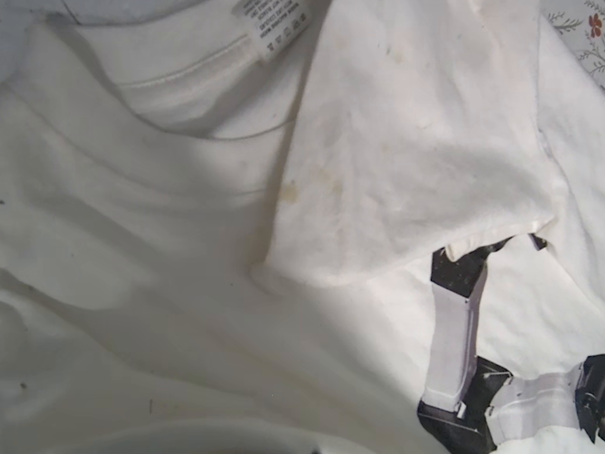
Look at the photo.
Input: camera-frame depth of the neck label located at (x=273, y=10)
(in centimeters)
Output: 18
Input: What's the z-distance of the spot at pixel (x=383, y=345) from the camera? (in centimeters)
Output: 21
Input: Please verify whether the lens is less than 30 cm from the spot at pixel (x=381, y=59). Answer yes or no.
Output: yes
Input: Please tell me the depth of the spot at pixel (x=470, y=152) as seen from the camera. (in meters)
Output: 0.21
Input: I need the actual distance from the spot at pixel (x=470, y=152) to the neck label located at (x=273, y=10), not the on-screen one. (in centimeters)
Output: 12
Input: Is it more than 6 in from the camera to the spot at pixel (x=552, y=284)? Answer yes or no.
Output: yes
